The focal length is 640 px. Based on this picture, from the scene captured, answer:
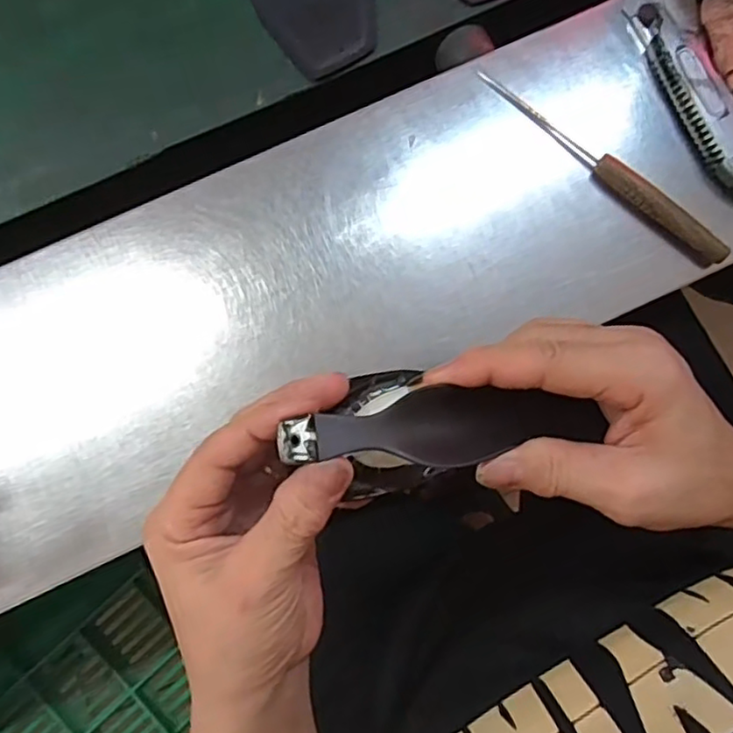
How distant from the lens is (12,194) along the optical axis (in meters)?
0.457

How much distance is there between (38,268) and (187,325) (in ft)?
0.342

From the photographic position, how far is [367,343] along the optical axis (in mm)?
409

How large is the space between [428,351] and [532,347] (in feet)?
0.550

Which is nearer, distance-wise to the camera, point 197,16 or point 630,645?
point 630,645

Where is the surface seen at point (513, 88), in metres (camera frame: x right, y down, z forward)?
(0.100, -0.188, 0.415)

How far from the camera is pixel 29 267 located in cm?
43.3

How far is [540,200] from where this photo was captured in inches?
15.88

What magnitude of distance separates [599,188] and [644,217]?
0.035 metres

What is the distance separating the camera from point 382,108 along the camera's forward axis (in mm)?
421

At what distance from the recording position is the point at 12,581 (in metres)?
0.420

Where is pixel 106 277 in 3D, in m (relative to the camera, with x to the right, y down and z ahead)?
(-0.163, -0.058, 0.426)

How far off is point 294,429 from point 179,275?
8.77 inches

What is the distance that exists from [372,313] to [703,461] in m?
0.227

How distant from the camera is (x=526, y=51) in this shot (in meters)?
0.416

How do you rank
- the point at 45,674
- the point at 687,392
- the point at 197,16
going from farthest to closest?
1. the point at 45,674
2. the point at 197,16
3. the point at 687,392

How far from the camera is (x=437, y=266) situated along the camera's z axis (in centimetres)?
40.8

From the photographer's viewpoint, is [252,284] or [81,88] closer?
[252,284]

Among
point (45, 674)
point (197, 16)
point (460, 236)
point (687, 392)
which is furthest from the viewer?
point (45, 674)

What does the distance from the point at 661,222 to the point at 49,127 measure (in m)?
0.416

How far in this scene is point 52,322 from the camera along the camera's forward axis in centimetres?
42.5

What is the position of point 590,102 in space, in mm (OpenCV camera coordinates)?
(151, -178, 409)
